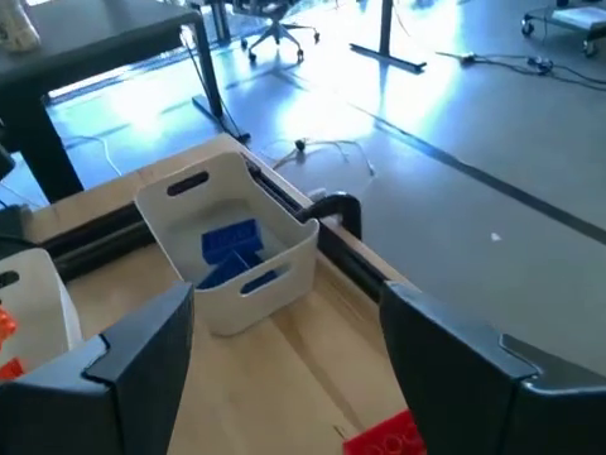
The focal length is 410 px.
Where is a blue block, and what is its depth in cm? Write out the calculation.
Location: (237, 238)
Endpoints: (202, 250), (259, 233)
Apparent size = √((259 - 202)² + (250 - 233)²) = 59 px
Physical size ≈ 6.3 cm
Distance = focal length · physical size / apparent size = 410 · 6.3 / 59 = 43.8 cm
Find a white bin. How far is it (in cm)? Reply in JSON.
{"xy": [210, 196], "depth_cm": 51.9}
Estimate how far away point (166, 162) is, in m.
0.66
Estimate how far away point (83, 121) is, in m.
2.87
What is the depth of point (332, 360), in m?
0.36
